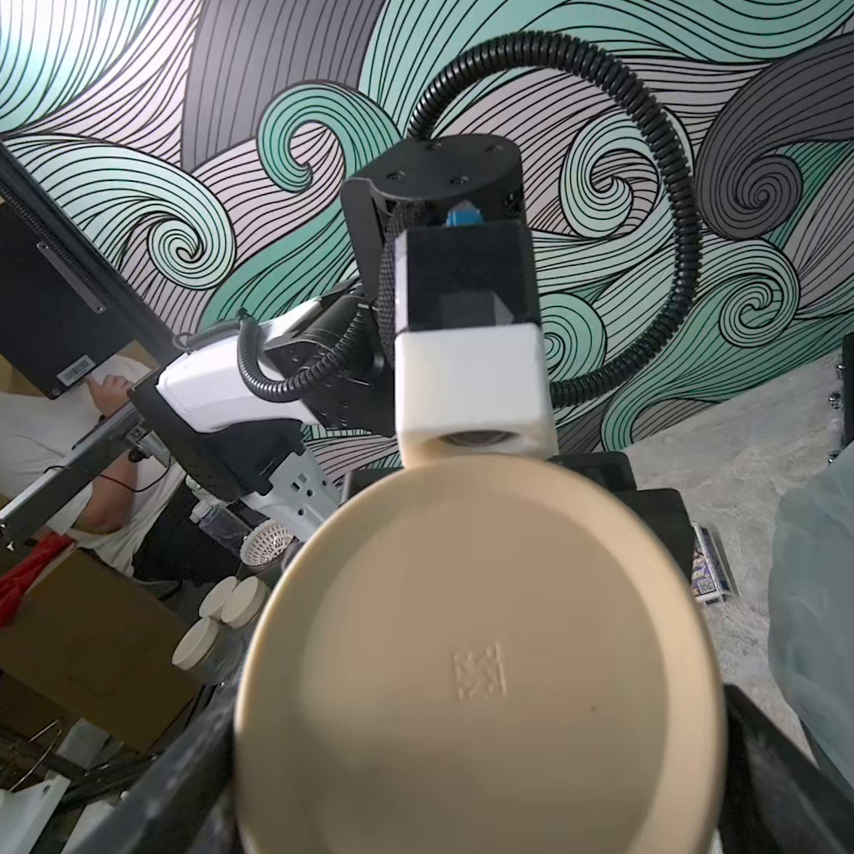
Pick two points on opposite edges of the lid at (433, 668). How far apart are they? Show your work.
True span ≈ 7.4 cm
Endpoints: (246, 668), (716, 668)
Span in pixels = 716 - 246 = 470 px
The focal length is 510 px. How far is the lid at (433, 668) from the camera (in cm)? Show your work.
Depth = focal length × true span / span in pixels = 510 × 7.4 / 470 = 8.0 cm
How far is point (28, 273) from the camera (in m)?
0.78
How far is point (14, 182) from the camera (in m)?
0.62
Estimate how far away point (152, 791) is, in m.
0.07
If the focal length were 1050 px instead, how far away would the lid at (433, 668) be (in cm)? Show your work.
Depth = focal length × true span / span in pixels = 1050 × 7.4 / 470 = 16.5 cm
